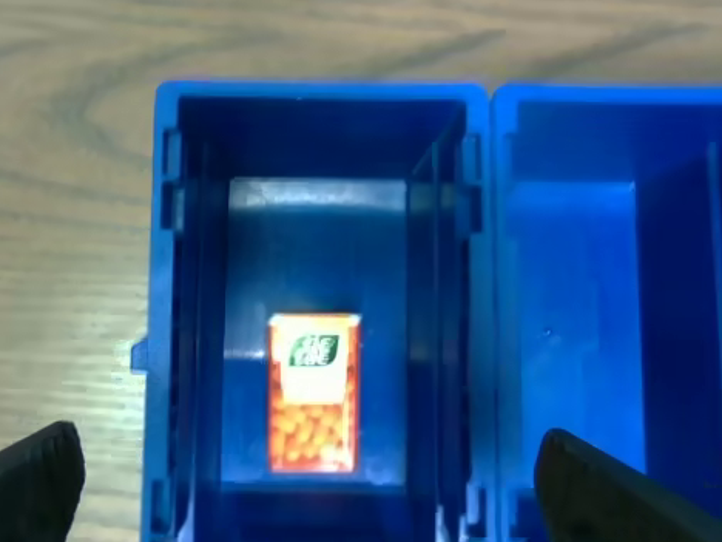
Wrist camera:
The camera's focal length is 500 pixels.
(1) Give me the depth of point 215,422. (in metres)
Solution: Depth: 0.193 m.
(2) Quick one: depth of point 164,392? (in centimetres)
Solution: Estimated at 13.2 cm.
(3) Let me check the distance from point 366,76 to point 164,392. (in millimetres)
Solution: ~171 mm
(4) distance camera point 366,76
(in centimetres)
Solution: It's 23.5 cm away.
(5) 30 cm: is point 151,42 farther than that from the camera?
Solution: no
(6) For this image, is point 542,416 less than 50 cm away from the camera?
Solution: yes
